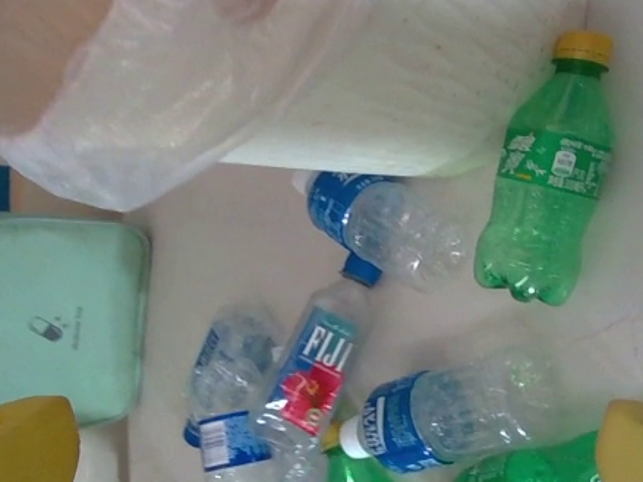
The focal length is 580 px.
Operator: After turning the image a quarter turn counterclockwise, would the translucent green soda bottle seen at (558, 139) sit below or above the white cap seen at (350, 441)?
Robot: above
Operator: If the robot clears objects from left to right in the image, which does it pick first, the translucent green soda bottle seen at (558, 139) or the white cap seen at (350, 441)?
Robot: the white cap
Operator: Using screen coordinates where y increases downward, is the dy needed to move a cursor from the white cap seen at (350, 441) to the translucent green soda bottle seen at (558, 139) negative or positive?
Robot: negative
